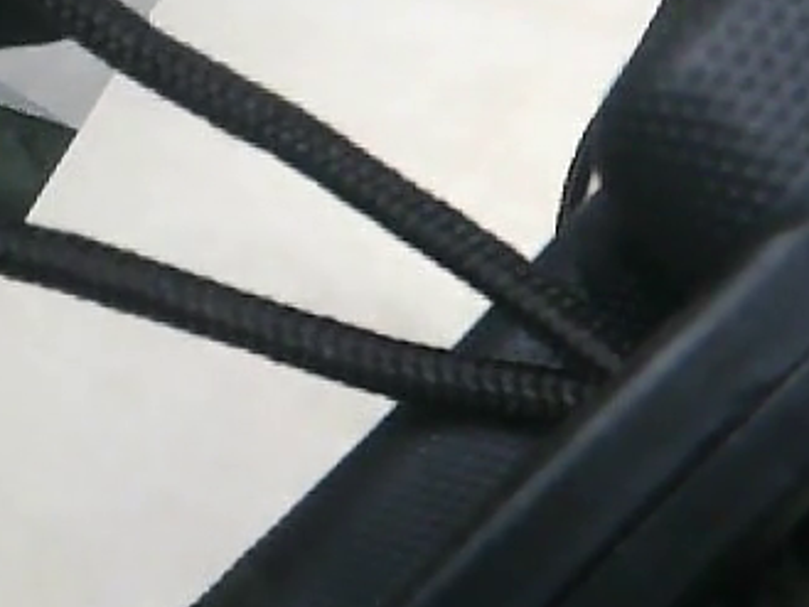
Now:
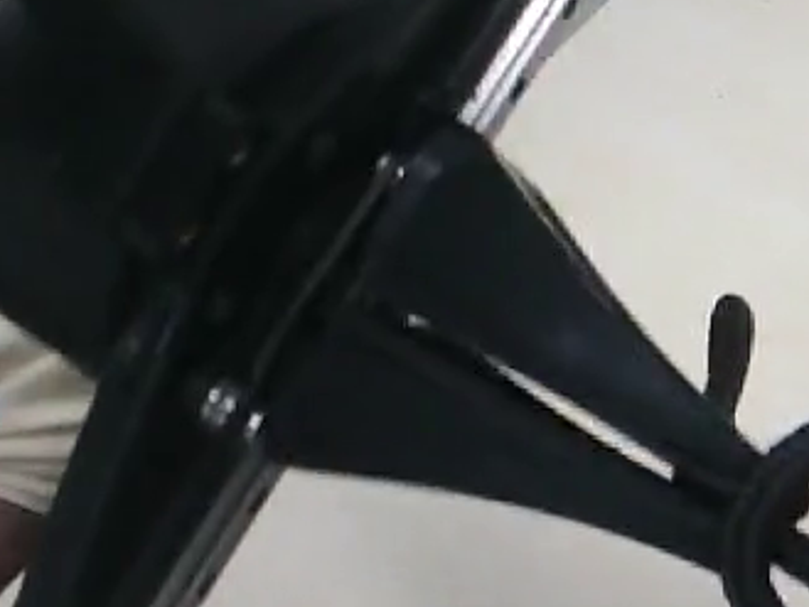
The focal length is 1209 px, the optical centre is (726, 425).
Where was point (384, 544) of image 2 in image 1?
[117, 512]
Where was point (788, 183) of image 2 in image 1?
out of view
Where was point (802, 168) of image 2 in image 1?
out of view
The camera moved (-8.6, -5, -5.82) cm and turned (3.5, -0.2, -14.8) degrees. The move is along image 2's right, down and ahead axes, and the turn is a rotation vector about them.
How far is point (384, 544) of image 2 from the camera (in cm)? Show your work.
Same point in image 1: (117, 512)
Lens distortion: small
Without the rotation = (117, 512) rotated by (-3.5, 0.2, 14.8) degrees = (109, 427)
Parallax in x = 109 - 384 = -275 px
Pixels from centre = 109 - 726 = -617 px
Depth = (focal length * move right - pixels from centre * move ahead) / parallax = (1209 * (-8.6) - (-617) * (-5.82)) / (-275) = (-10397.4 - 3590.94) / (-275) = -13988.34 / (-275) = 50.9 cm
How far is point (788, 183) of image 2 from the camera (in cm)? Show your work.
Same point in image 1: out of view, so can't triangulate
Depth ~ 53.8 cm
